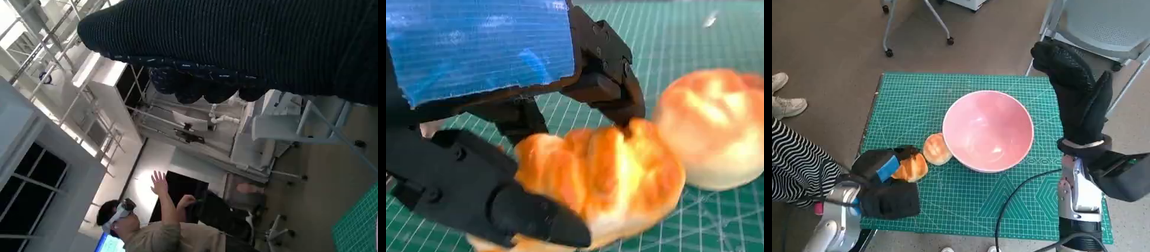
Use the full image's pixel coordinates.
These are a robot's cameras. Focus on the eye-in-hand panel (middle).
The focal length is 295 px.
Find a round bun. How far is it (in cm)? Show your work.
Pixel: (723, 127)
Edges: (697, 70), (757, 176)
Span in pixels = sqrt((757 - 697)**2 + (176 - 70)**2) = 122 px
Physical span ~ 6.4 cm
Depth = focal length * physical span / span in pixels = 295 * 6.4 / 122 = 15.5 cm
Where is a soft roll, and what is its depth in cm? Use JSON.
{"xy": [589, 187], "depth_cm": 12.7}
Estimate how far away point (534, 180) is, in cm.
13.0
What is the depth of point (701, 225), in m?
0.15
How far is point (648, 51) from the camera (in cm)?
27.7
